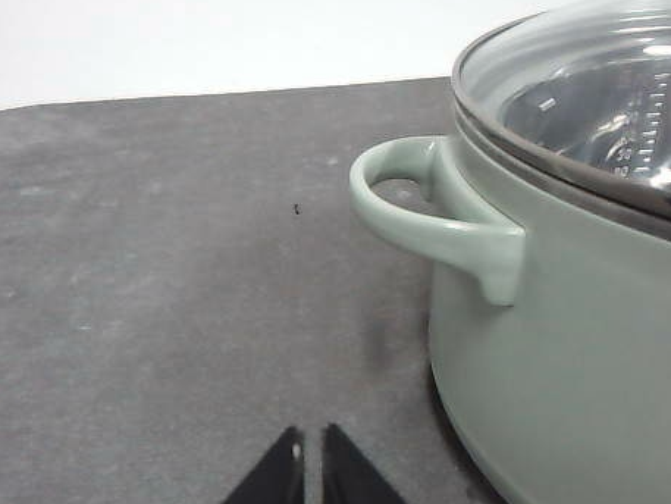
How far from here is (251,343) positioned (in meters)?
0.347

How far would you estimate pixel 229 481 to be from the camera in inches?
10.55

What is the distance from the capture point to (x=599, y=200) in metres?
0.158

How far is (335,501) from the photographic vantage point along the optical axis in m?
0.096

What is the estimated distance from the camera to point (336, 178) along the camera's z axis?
525 millimetres

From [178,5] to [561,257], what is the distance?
2.011 feet

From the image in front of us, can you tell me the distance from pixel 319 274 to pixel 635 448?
24.9 centimetres

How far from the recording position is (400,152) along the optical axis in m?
0.235

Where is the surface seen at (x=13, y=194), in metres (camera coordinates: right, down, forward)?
(-0.258, -0.046, 0.535)

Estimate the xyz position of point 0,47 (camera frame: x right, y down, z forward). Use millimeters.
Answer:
(-346, -211, 698)

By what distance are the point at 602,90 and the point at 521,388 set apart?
164mm

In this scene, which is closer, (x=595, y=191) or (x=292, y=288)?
(x=595, y=191)

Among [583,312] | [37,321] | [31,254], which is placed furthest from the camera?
[31,254]

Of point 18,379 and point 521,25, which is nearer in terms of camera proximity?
point 521,25

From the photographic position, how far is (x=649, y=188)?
5.82 inches

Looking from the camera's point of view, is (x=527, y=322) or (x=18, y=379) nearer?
(x=527, y=322)

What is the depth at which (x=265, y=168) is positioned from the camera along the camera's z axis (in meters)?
0.553

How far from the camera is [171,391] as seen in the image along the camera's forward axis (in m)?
0.318

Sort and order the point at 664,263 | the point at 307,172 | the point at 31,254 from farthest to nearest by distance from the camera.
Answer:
the point at 307,172 → the point at 31,254 → the point at 664,263

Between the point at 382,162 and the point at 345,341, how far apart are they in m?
0.138

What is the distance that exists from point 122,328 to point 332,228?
6.19 inches

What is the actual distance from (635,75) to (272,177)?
11.60 inches

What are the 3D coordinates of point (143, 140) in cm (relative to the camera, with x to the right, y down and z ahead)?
(-18.1, -10.5, 63.1)
